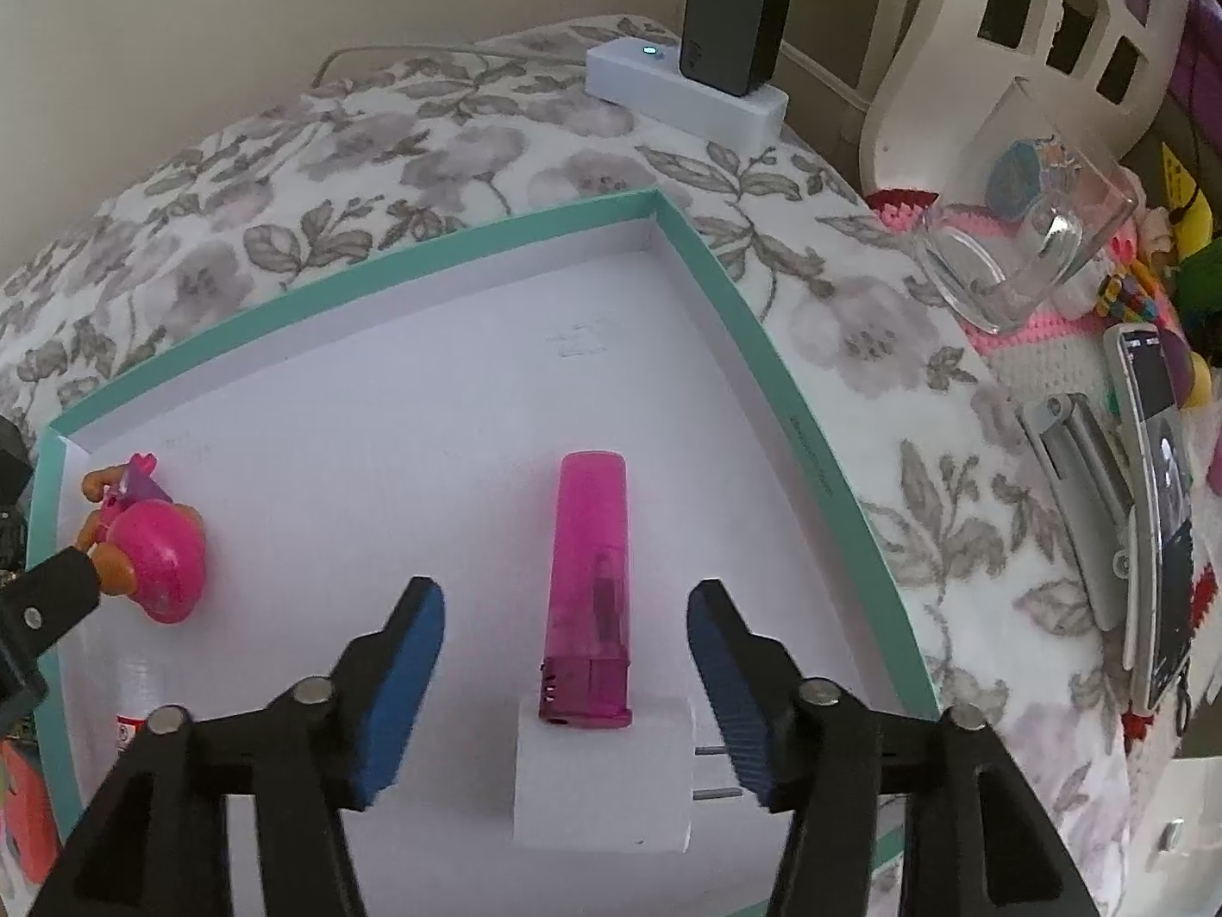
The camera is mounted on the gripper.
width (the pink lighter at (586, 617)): 0.7 in
